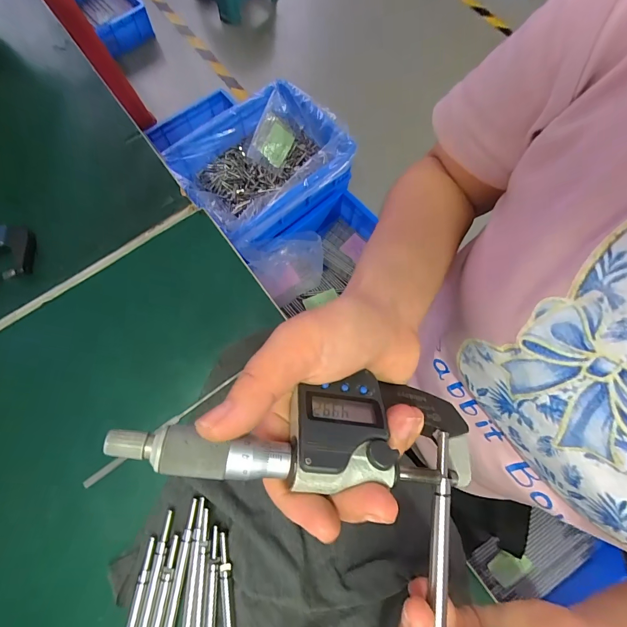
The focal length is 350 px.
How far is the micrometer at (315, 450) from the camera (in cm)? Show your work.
Opposite edges: (103, 452), (459, 414)
Real size ≈ 15.5 cm
Apparent size = √((459 − 103)² + (452 − 414)²) = 358 px
Distance = focal length × real size ÷ apparent size = 350 × 15.5 ÷ 358 = 15.2 cm
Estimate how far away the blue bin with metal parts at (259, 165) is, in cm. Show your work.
Opposite edges: (201, 208), (335, 117)
Real size ≈ 42.1 cm
Apparent size = √((335 − 201)² + (208 − 117)²) = 162 px
Distance = focal length × real size ÷ apparent size = 350 × 42.1 ÷ 162 = 91.0 cm
